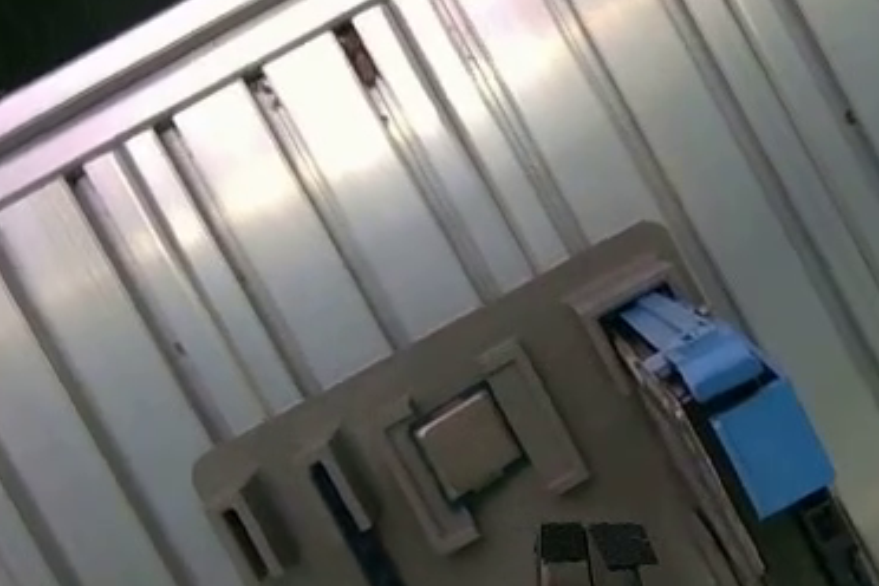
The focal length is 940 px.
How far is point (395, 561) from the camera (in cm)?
36.3
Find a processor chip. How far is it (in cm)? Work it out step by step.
Pixel: (469, 445)
Edges: (428, 467), (507, 425)
Size in pixels = √((507 − 428)² + (467 − 425)²) = 89 px
Physical size ≈ 3.4 cm
Depth = focal length × physical size ÷ size in pixels = 940 × 3.4 ÷ 89 = 35.9 cm
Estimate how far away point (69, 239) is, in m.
0.366
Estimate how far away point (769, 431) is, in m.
0.214
